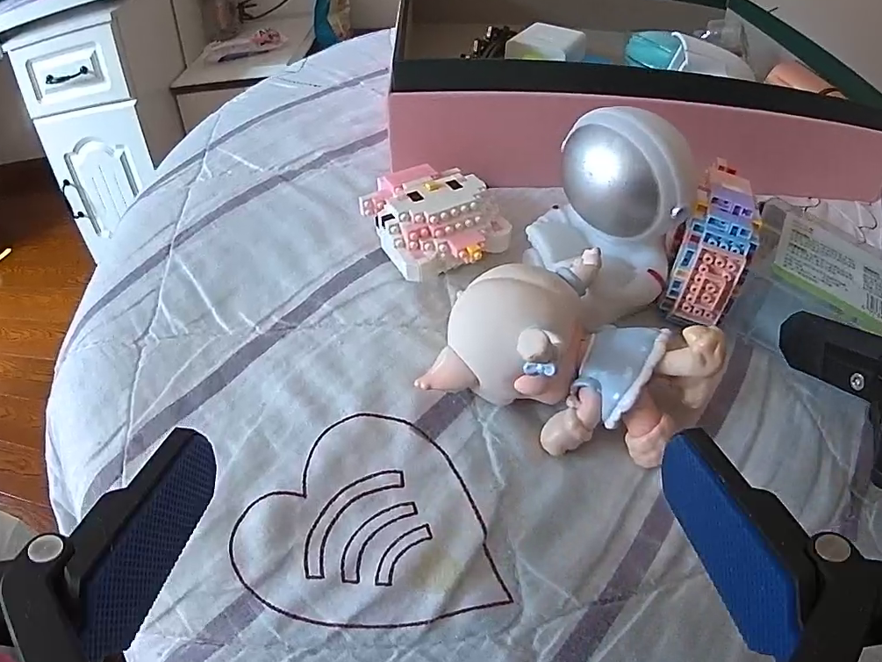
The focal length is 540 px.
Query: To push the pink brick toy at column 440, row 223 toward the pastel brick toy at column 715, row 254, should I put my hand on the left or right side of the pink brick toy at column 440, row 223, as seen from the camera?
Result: left
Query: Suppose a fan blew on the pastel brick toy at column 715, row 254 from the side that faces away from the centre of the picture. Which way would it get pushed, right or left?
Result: left
